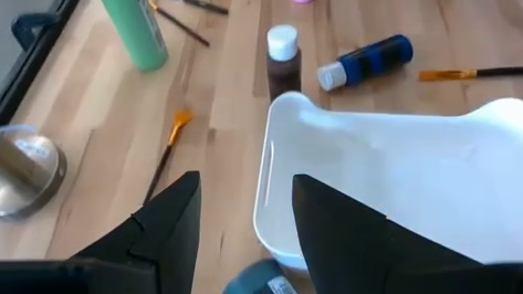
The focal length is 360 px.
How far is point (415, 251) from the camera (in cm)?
6.1
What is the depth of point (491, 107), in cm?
27.0
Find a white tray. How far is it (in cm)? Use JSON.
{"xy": [438, 169], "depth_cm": 31.4}
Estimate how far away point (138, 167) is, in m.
0.387
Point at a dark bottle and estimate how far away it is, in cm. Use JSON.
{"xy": [283, 51], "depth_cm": 32.3}
